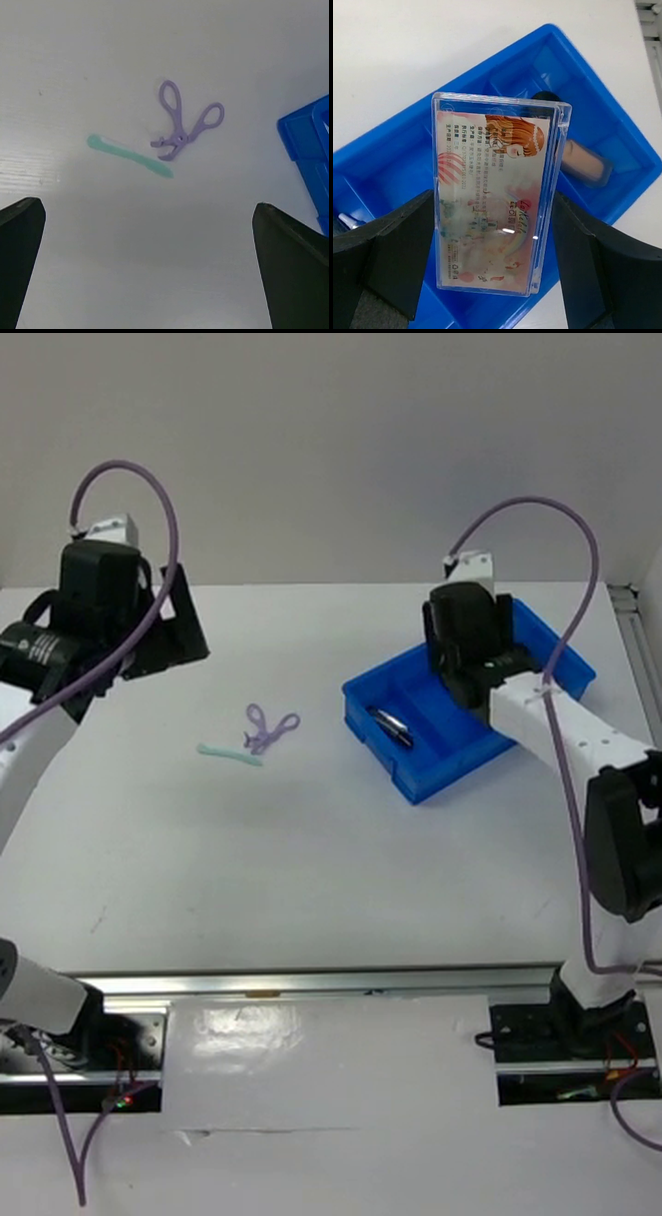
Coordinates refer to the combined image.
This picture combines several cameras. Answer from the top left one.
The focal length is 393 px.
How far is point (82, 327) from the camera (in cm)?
42.6
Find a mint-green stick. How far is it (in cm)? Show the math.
Position in the image: (129, 155)
Opposite edges: (88, 138), (173, 174)
Apparent span = sqrt((173 - 88)^2 + (174 - 138)^2) = 92 px
Physical span ≈ 10.4 cm
Distance from the camera = focal length * physical span / apparent span = 393 * 10.4 / 92 = 44.4 cm
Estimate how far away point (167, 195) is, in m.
0.45
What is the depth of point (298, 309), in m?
0.10
